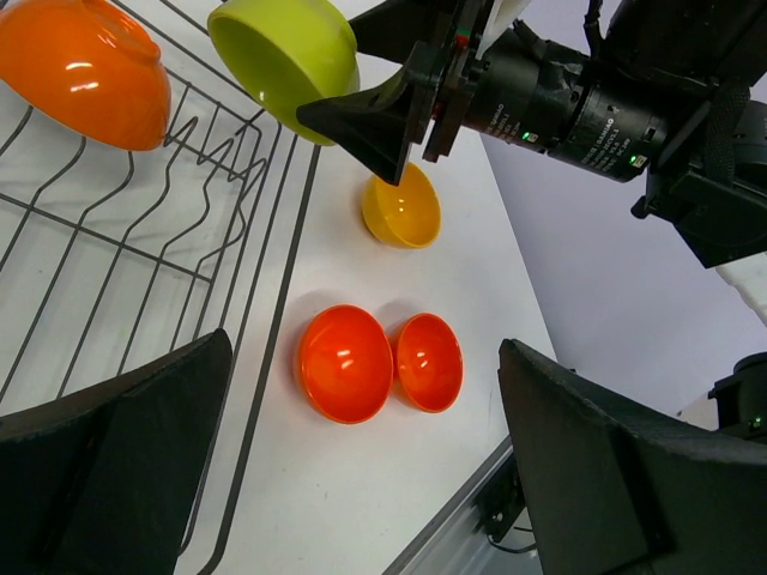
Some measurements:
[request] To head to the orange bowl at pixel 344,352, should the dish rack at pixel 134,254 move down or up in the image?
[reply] down
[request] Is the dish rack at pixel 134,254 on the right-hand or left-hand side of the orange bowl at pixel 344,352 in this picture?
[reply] left
